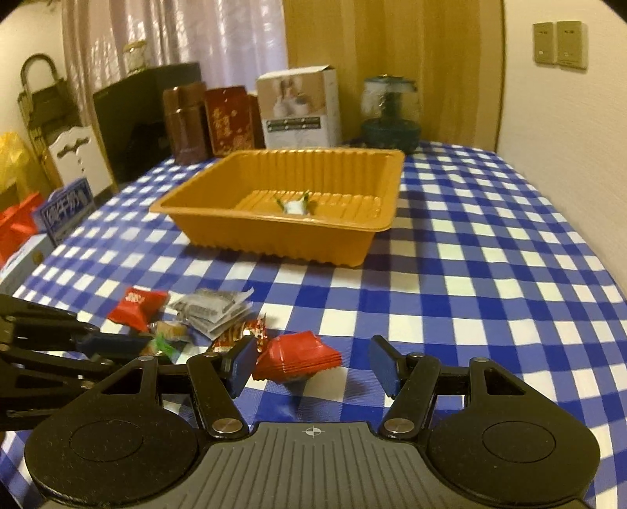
Work out which of the spot at (223,277) and the spot at (136,168) is closer to the camera.
the spot at (223,277)

How far into the scene is the spot at (131,103), counting from the camera?
69.6 centimeters

Measure how far the spot at (335,92) and the spot at (354,338) are from each other.
52.4 centimeters

I want to know how far the spot at (136,168) is from the spot at (131,103).
24.1 centimeters

i need the depth for the spot at (335,92)
52.8 centimeters

Do you think the spot at (227,361) or the spot at (202,108) is closer to the camera?
the spot at (227,361)

